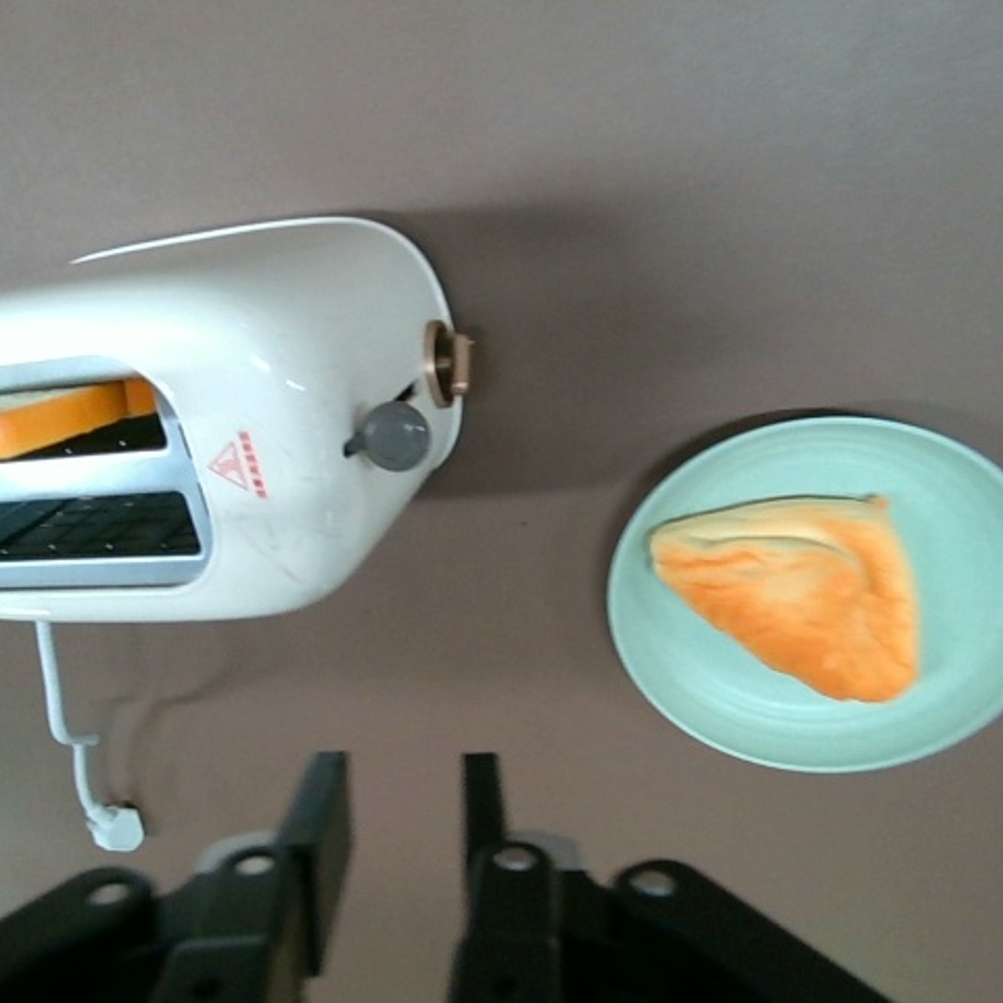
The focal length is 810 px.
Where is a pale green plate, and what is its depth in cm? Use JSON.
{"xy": [978, 542], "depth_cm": 36.9}
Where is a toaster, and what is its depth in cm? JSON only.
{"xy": [295, 345], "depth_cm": 25.8}
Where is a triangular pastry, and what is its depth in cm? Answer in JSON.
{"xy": [807, 579], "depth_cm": 36.1}
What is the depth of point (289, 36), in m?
0.359
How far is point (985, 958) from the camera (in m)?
0.476
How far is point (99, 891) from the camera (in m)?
0.101
